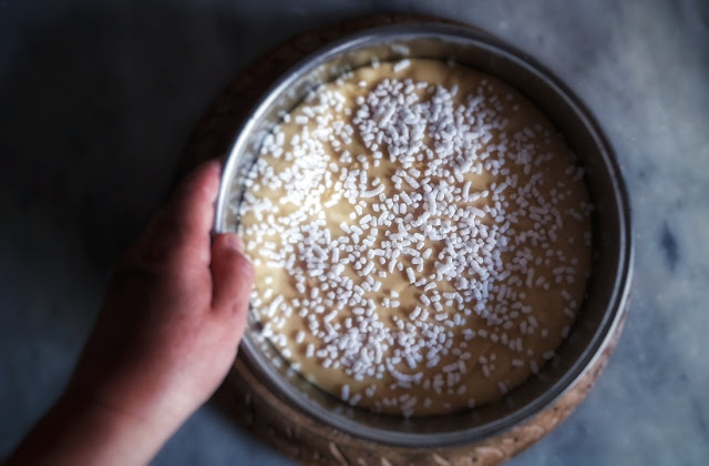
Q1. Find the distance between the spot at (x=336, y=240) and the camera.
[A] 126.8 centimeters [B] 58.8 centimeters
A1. B

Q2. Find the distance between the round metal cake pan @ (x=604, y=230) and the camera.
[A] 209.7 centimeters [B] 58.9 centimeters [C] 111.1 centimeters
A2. B

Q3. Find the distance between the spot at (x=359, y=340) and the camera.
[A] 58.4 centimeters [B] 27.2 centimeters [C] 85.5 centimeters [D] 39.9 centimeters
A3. A

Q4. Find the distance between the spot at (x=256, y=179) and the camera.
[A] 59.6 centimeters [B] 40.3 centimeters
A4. A

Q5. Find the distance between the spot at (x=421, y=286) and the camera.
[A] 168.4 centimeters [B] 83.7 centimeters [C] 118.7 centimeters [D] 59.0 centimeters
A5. D

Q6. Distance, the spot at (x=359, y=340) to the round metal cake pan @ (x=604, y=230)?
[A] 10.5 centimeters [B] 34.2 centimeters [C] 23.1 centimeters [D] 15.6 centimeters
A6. D

